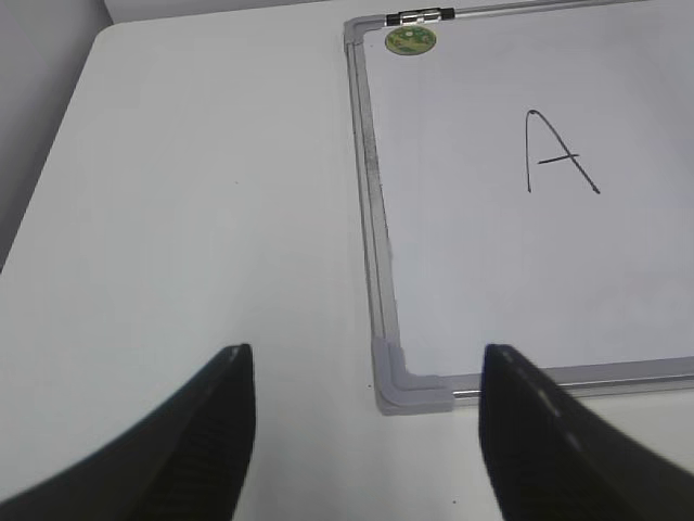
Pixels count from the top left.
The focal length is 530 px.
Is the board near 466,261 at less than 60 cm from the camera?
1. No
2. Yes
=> 2
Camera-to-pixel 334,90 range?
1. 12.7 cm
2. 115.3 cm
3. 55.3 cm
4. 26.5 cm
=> 3
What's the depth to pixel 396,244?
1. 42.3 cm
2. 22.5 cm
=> 1
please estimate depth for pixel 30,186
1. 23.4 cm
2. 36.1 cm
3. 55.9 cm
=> 3
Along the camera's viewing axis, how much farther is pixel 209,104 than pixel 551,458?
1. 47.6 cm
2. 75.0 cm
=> 1
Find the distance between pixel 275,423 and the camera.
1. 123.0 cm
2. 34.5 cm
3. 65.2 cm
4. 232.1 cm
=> 2
